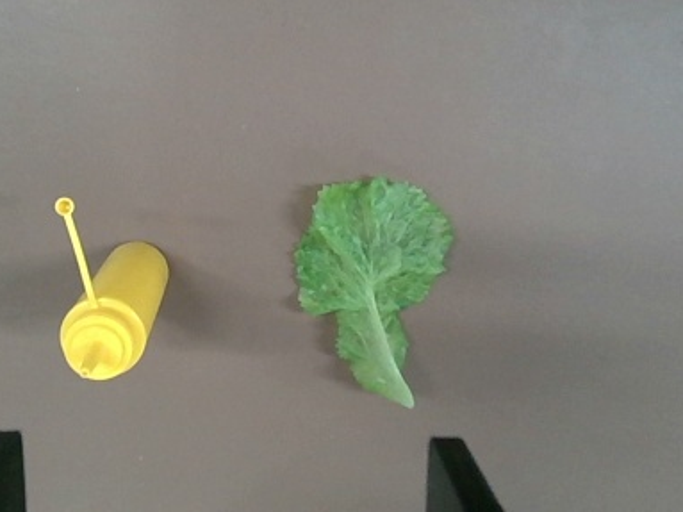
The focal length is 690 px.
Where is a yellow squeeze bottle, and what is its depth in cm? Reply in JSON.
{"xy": [104, 332], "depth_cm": 37.1}
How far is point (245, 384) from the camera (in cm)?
54.4
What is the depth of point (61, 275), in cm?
52.1
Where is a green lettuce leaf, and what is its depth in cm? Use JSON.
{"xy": [373, 247], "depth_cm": 51.0}
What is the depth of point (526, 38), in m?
0.507
